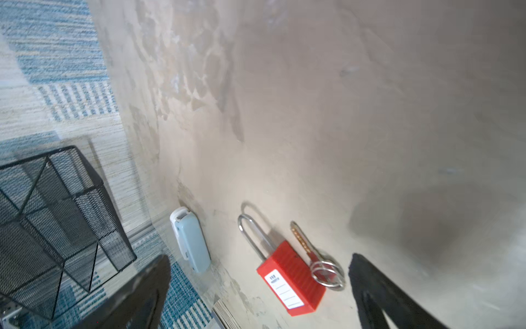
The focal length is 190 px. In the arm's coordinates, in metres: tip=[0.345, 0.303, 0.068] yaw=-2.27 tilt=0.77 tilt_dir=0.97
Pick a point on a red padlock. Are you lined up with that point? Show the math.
Red padlock: pixel (283, 270)
Where the gripper would land if it went straight down: (308, 212)
Gap right in the image ≈ -0.004 m
Gap up in the image ≈ -0.045 m
Image right, in the arm's axes = (cos(yaw), sin(yaw)) = (cos(-2.27), sin(-2.27)) = (-0.644, -0.765)
Image up, in the arm's axes = (-sin(yaw), cos(yaw)) = (0.765, -0.644)
Move = gap right × image right + gap up × image up = -0.004 × (-0.644, -0.765) + (-0.045) × (0.765, -0.644) = (-0.032, 0.032) m
Target = tip + move = (0.345, 0.303) + (-0.032, 0.032) = (0.313, 0.335) m
Length of the move = √((-0.032)² + 0.032²) = 0.045 m
Lined up (within 0.02 m)? 0.045 ≥ 0.02, so no
